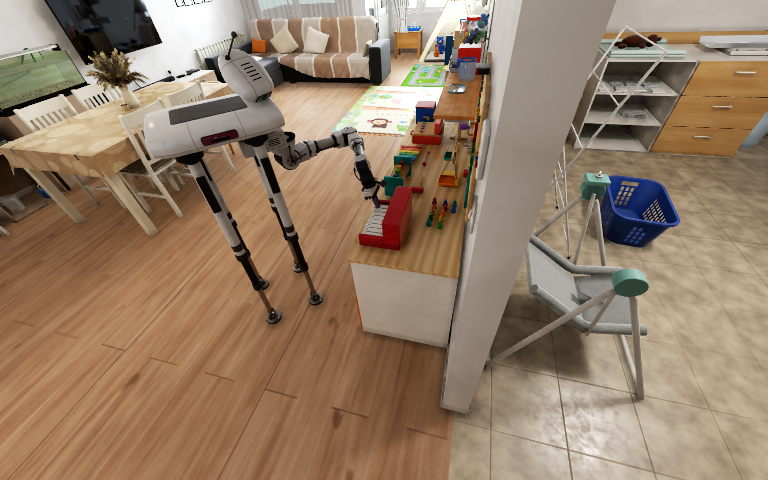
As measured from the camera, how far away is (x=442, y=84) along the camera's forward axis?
17.009 feet

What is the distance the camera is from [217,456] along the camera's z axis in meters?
1.43

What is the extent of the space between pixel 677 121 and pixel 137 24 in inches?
246.09

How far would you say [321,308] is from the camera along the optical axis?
200.7cm

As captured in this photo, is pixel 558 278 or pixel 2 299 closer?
pixel 558 278

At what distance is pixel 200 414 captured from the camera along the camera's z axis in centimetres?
157.2

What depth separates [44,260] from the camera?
98.52 inches

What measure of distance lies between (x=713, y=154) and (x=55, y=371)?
217.79 inches

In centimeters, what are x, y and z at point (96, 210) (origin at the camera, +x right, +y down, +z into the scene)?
(-279.0, -28.6, 299.3)

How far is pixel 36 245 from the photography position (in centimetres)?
265.0

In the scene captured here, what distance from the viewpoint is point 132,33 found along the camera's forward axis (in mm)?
3910

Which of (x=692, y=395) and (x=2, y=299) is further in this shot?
(x=2, y=299)

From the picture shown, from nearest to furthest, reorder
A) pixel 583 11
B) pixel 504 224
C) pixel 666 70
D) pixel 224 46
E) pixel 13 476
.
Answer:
1. pixel 583 11
2. pixel 504 224
3. pixel 13 476
4. pixel 666 70
5. pixel 224 46

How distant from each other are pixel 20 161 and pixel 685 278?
191.17 inches

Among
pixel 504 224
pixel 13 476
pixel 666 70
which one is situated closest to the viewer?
pixel 504 224

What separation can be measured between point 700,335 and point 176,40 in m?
6.72

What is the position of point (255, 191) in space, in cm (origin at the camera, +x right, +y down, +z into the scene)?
(-128.4, -48.5, 308.3)

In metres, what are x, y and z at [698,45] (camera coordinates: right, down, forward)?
(2.991, -1.850, 2.934)

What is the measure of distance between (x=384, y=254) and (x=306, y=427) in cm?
92.8

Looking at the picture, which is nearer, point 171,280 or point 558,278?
point 558,278

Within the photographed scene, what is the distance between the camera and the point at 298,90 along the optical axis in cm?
540.0

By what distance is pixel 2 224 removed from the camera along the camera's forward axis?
2.91 metres

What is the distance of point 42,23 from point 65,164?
2318 mm
